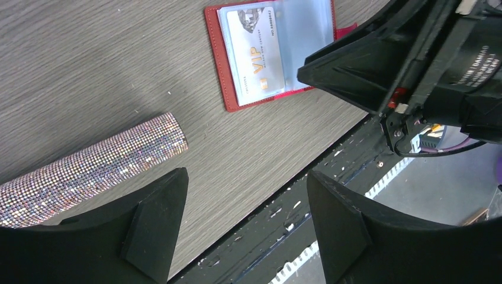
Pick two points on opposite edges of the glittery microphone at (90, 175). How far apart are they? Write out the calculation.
Real size: about 3.7 cm
Edges: (79, 151), (98, 193)
Apparent size = sqrt((98 - 79)^2 + (193 - 151)^2) = 46 px
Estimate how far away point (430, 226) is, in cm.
6.5
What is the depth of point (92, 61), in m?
0.213
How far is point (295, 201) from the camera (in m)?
0.347
